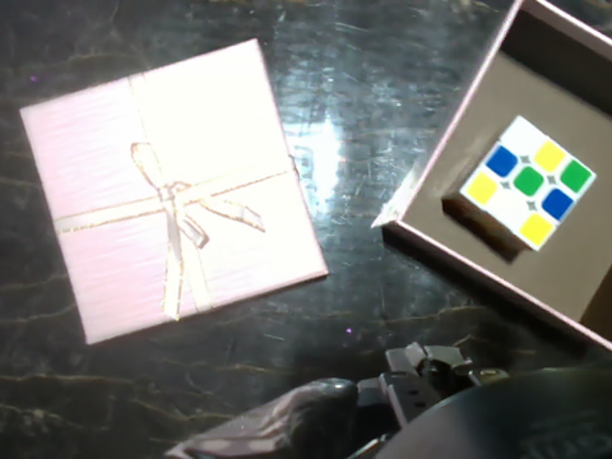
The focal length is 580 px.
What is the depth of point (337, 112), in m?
0.384
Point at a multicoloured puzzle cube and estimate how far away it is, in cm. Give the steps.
Pixel: (517, 196)
Opposite edges: (482, 161), (559, 224)
Apparent size = √((559 - 482)² + (224 - 161)²) = 99 px
Actual size ≈ 5.6 cm
Distance = focal length · actual size / apparent size = 580 · 5.6 / 99 = 32.8 cm
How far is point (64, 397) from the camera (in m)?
0.377
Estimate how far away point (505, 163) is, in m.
0.326
